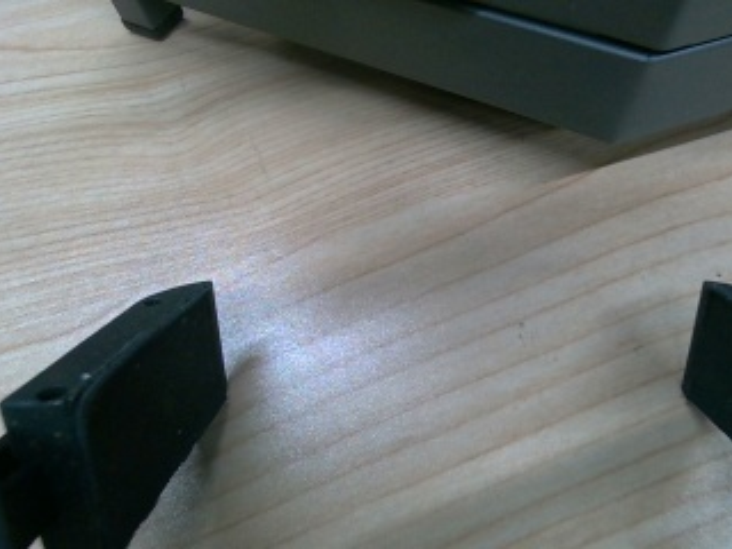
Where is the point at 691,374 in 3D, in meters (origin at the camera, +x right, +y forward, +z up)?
(0.061, 0.087, -0.019)

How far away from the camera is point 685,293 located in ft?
0.332

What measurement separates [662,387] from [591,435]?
0.71 inches

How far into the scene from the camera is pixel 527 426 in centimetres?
9.2

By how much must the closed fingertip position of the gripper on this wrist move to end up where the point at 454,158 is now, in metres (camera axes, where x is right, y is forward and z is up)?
(0.003, 0.009, 0.035)

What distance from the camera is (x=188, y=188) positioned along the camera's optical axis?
0.121m

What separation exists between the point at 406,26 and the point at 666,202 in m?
0.072

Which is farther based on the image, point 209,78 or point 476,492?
point 209,78

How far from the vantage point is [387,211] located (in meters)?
0.115

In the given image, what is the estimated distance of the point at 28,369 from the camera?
4.10 inches

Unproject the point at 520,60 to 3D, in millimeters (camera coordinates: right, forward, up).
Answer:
(29, 92, 41)

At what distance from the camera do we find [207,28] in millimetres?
146

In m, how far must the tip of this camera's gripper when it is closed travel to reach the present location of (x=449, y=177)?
0.031

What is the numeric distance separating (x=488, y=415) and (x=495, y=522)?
0.019 metres

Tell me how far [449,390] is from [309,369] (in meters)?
0.028

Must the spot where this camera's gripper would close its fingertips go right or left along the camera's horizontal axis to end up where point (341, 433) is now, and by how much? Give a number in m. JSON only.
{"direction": "left", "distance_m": 0.024}

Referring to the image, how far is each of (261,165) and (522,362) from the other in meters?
0.076

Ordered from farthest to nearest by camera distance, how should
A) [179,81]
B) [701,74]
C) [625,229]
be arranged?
[179,81]
[625,229]
[701,74]

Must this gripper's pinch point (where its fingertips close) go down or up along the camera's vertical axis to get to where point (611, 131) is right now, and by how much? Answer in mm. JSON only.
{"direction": "up", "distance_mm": 34}

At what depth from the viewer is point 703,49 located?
7.9 centimetres

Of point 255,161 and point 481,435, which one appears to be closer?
point 481,435

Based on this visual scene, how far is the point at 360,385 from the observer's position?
0.321 ft

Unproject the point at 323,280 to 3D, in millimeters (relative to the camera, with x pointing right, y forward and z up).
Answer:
(-9, 109, -1)

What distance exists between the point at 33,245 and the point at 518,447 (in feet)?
0.373

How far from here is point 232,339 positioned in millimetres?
104

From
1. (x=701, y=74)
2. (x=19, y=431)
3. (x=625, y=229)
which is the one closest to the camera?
(x=19, y=431)
